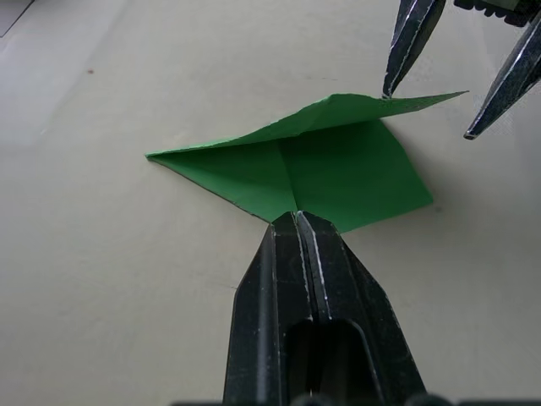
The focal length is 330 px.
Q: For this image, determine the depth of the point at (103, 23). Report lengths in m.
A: Around 0.212m.
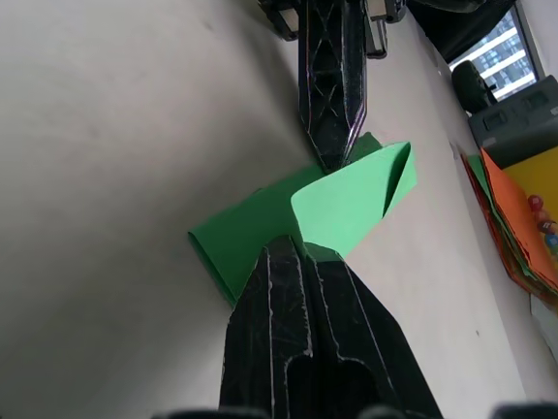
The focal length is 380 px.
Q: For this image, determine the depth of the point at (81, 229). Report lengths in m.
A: Around 0.087m.
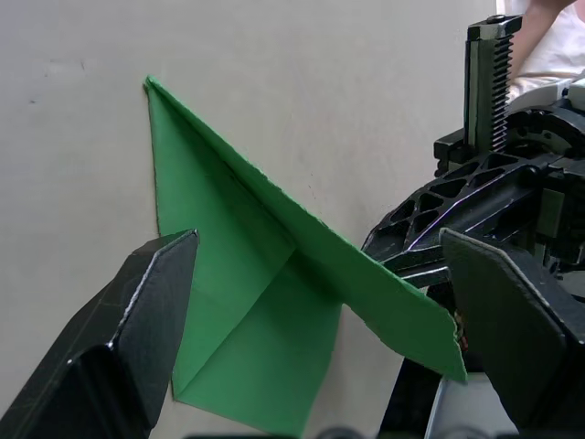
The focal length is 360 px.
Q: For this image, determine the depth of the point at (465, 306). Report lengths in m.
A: Around 0.088m.
